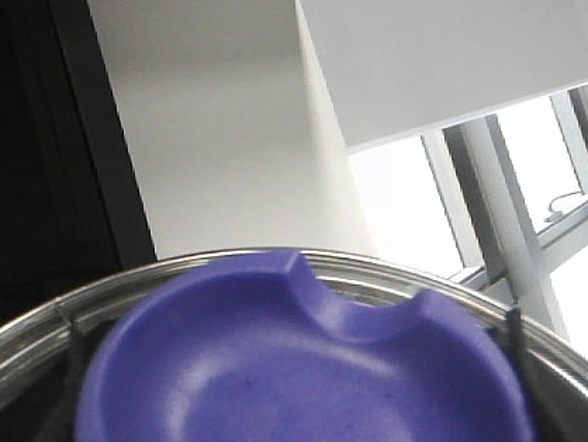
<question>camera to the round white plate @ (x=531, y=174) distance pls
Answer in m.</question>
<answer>Not visible</answer>
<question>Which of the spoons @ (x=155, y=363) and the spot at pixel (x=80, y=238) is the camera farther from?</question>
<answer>Can't see any spoons</answer>
<question>Give a pixel on a purple dished knob, and its distance along the optical axis in m.</question>
<answer>(x=304, y=421), 0.088 m</answer>
